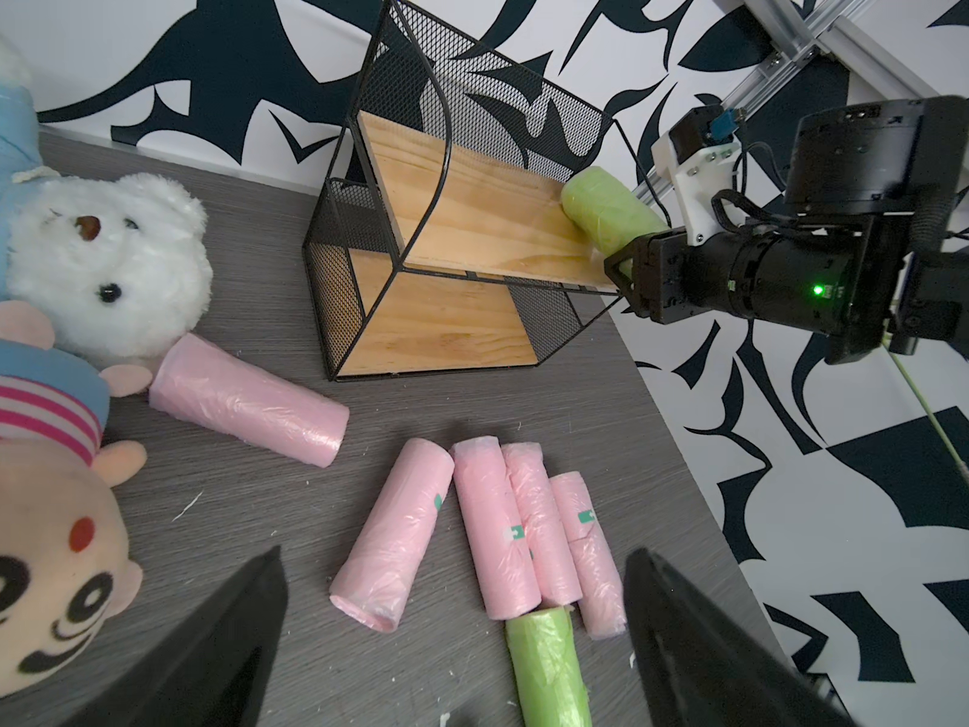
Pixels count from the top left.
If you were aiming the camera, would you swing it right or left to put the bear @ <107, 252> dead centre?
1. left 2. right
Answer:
1
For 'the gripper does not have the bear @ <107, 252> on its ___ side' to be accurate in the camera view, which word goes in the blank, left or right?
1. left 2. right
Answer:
2
